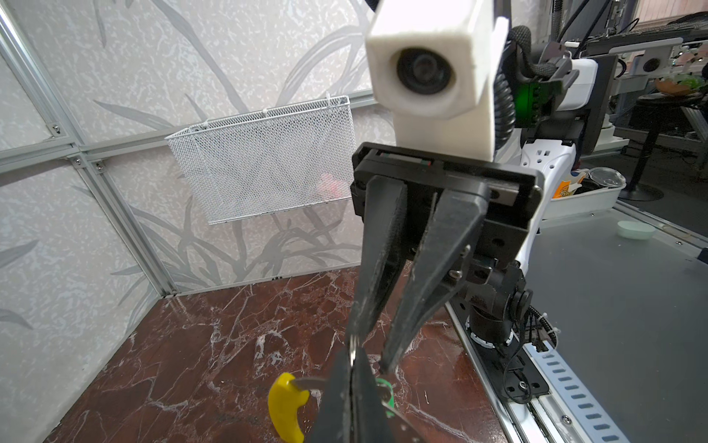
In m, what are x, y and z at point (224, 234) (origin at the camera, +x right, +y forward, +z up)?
(-0.352, 0.682, -0.035)

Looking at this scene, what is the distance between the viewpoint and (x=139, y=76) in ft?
1.676

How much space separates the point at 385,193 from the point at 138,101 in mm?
659

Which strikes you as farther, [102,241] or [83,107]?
[102,241]

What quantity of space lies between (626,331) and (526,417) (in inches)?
9.24

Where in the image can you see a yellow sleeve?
(285, 410)

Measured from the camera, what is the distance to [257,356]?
0.472 m

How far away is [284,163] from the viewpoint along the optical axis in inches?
22.42

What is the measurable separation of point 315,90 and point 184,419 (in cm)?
60.8

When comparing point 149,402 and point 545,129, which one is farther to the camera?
point 149,402

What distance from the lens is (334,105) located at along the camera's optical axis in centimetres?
50.2

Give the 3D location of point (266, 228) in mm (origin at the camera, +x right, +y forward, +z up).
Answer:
(-238, 681, -20)

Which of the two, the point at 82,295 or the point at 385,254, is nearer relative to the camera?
the point at 385,254

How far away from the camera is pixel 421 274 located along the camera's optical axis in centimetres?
10.9

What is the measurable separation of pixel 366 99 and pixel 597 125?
0.384 m

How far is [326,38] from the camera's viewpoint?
1.639ft

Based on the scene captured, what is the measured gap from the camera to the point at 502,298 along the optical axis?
0.335 m

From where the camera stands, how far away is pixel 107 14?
465 millimetres
